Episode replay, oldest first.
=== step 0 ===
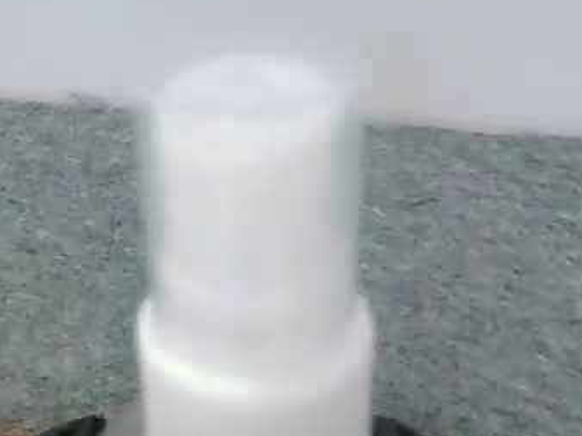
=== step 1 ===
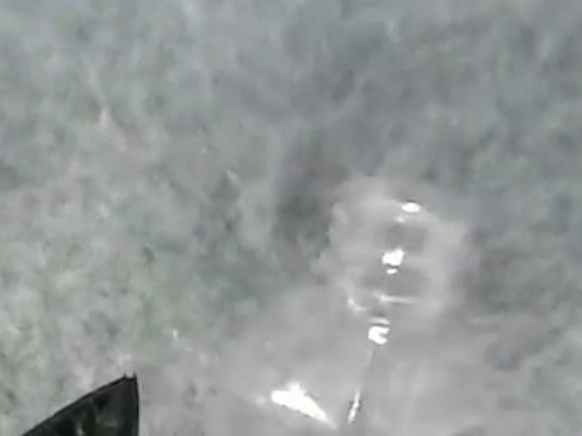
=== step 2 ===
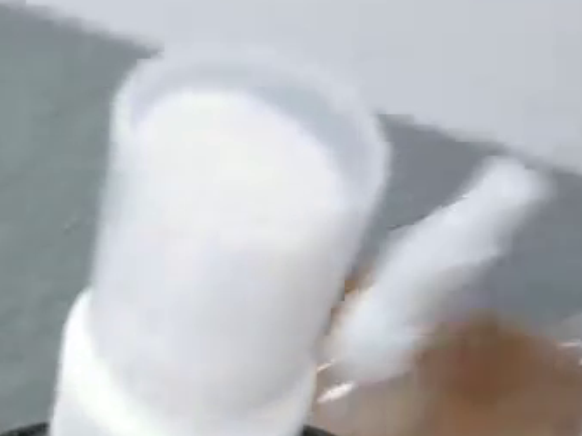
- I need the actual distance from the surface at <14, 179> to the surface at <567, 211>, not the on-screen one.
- Around 31.1 cm
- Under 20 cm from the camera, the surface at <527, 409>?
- No
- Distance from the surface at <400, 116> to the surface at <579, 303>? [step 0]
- Around 13.2 cm
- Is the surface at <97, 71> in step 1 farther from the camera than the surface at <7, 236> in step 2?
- No
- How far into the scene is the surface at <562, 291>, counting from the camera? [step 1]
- Around 14.1 cm
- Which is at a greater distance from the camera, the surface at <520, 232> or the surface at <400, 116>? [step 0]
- The surface at <400, 116>
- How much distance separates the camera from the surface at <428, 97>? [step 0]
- Around 40.2 cm
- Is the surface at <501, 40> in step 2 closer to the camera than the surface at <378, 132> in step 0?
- No
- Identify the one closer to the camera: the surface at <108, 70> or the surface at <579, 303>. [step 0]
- The surface at <579, 303>
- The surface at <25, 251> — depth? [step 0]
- Around 32.3 cm
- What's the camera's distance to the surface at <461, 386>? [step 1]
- Around 14.4 cm
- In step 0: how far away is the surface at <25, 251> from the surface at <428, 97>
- Around 20.9 cm
